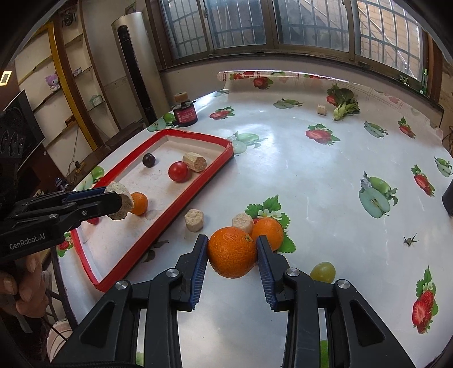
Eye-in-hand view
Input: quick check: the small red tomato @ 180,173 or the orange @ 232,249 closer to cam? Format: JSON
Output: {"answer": "orange"}
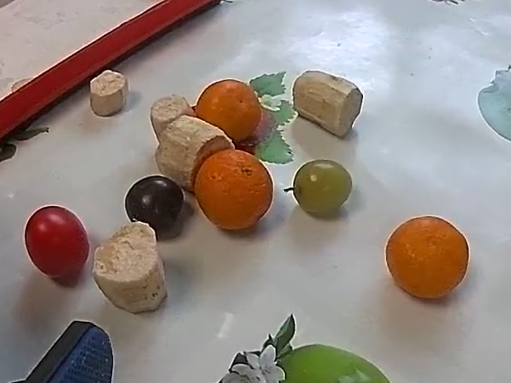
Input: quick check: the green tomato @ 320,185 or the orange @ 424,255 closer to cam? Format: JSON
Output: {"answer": "orange"}
